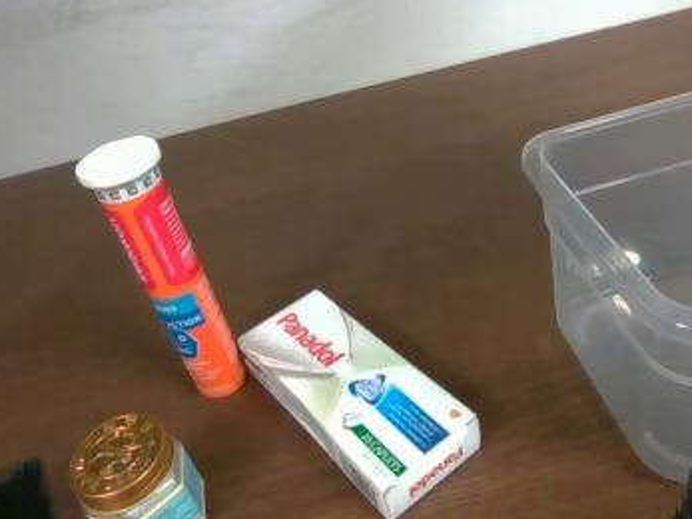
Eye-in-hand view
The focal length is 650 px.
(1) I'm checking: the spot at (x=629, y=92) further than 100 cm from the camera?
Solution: No
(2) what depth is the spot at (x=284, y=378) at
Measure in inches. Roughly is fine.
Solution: About 12 in
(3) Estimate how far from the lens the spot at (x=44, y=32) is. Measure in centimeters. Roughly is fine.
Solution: About 57 cm
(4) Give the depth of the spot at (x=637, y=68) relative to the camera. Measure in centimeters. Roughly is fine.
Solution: About 53 cm
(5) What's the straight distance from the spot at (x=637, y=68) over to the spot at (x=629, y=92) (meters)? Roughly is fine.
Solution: About 0.04 m
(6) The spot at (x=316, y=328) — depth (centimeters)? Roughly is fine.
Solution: About 32 cm
